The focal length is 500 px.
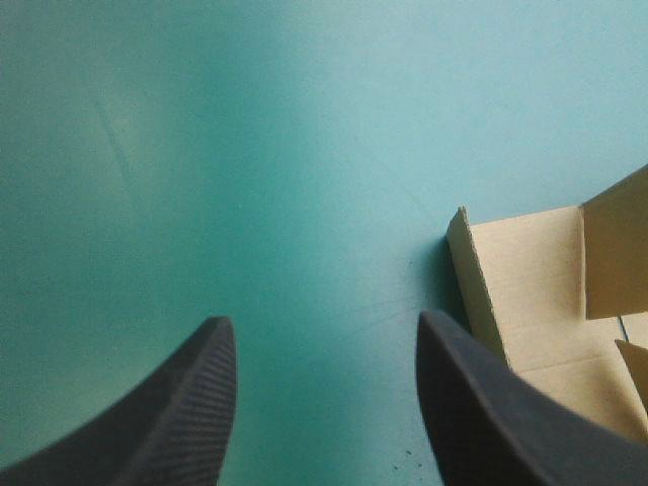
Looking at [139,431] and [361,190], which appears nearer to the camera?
[139,431]

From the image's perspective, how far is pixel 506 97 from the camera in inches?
16.56

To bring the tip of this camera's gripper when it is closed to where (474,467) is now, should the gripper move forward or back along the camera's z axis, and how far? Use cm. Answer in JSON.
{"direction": "back", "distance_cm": 3.8}

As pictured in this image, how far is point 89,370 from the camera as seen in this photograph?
37.4cm

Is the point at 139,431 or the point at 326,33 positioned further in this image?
the point at 326,33

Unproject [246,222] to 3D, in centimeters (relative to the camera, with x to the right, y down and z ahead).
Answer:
(-5.9, 0.3, 40.1)

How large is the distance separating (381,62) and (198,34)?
0.541 feet

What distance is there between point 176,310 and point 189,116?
164 millimetres

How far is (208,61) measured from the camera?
0.444m

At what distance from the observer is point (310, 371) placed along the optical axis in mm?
368

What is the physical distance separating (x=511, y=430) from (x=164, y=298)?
35.0 cm

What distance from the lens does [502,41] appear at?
1.430 ft

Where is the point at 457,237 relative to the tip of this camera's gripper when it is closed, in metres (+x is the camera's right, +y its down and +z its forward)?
(0.096, -0.018, 0.237)

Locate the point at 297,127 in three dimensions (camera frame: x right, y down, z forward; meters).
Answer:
(-0.019, -0.077, 0.422)

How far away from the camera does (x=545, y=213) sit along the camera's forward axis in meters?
0.389

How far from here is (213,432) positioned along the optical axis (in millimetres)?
100

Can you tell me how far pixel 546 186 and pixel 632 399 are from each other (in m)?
0.163

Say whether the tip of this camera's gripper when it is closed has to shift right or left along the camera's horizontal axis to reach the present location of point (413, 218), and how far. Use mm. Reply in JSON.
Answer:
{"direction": "right", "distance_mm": 72}

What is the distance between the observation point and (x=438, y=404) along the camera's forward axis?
101mm

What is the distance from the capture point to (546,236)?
1.262 ft

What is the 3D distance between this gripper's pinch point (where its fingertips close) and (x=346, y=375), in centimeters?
26.0

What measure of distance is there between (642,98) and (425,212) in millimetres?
204

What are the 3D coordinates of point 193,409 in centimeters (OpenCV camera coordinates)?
(-2.2, 3.3, 8.8)

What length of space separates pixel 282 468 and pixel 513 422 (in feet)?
1.046
